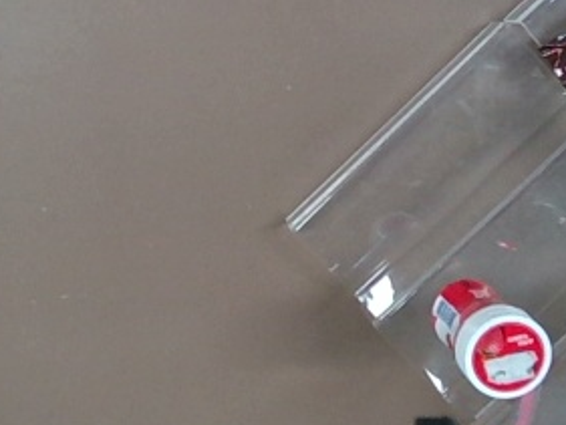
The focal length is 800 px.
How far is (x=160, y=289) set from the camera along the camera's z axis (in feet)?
2.082

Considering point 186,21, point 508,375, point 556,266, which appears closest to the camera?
point 508,375

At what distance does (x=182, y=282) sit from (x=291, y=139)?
142mm

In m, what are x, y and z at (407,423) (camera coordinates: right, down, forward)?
(0.099, 0.169, 0.664)

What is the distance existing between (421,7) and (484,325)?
0.265 meters

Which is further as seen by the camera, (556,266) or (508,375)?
(556,266)

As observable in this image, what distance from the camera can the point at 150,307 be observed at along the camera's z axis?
637 millimetres

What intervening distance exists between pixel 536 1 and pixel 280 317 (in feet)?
1.021

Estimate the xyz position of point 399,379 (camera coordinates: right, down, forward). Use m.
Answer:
(0.092, 0.132, 0.655)

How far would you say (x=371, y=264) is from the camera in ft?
2.085

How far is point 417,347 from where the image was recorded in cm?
64.1

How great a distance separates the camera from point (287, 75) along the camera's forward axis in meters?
0.609

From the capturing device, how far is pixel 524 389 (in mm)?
460

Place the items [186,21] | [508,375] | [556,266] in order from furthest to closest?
[556,266], [186,21], [508,375]

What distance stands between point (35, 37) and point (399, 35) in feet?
0.914

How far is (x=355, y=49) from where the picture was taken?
608mm

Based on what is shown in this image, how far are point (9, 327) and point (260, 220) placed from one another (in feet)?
0.718

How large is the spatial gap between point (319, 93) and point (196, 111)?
0.313 feet

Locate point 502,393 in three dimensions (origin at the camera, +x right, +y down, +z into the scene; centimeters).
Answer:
(12.1, 9.9, 45.9)

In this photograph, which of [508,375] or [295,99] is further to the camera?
[295,99]

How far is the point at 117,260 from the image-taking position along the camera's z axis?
63.0cm

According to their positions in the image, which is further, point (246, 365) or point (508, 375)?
point (246, 365)

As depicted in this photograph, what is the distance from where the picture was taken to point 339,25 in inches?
23.75
